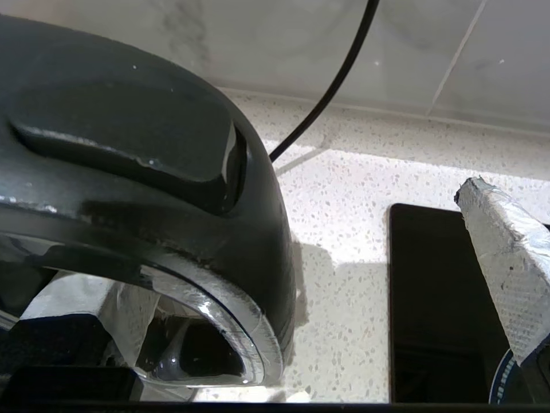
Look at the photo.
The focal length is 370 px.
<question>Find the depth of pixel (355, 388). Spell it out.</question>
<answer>Twenty-five centimetres.</answer>
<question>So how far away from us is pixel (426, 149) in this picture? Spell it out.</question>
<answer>Thirty-three centimetres.</answer>
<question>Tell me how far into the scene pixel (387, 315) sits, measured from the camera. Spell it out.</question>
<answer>Twenty-seven centimetres.</answer>
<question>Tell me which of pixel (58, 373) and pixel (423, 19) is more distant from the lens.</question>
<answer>Pixel (423, 19).</answer>
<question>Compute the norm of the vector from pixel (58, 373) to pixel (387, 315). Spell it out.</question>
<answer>Twenty-four centimetres.</answer>
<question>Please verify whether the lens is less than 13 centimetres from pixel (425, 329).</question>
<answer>No.</answer>
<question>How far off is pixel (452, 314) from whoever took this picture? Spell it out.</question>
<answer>Twenty-seven centimetres.</answer>
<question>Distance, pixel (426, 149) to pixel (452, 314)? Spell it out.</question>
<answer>Fourteen centimetres.</answer>
